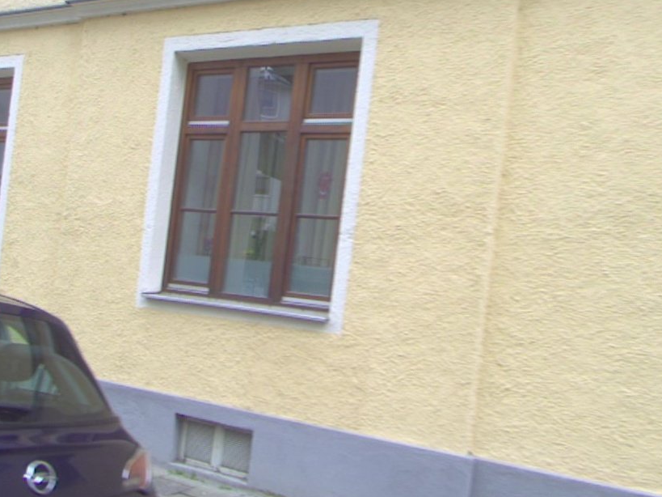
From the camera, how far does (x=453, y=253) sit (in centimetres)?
546

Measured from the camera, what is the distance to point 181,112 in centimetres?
688

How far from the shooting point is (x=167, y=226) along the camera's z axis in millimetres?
6818

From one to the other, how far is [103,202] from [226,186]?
1262 millimetres

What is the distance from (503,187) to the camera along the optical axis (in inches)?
212

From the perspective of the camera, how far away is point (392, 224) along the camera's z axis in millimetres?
5698

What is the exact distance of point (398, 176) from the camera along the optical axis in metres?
5.74

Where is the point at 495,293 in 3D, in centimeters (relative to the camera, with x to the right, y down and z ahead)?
(109, 29, 533)

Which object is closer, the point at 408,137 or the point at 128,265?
the point at 408,137

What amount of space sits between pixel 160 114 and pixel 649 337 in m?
4.23

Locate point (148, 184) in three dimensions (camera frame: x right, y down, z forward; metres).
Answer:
(-1.57, -0.52, 6.82)

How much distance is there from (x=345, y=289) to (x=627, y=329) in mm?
1930

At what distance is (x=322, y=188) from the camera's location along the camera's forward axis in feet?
22.3

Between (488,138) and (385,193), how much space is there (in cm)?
79

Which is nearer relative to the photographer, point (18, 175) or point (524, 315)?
point (524, 315)

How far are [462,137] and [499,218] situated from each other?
0.59m

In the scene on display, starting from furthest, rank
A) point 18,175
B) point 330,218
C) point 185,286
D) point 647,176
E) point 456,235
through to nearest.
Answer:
point 18,175 > point 185,286 > point 330,218 > point 456,235 > point 647,176

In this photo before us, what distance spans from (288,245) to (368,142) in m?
1.03

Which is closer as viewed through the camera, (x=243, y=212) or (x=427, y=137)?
(x=427, y=137)

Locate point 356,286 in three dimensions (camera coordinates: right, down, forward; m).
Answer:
(0.17, 0.26, 5.77)

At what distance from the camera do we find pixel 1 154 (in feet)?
29.8

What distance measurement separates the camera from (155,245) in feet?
22.1

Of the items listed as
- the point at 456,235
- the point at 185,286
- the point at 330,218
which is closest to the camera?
the point at 456,235
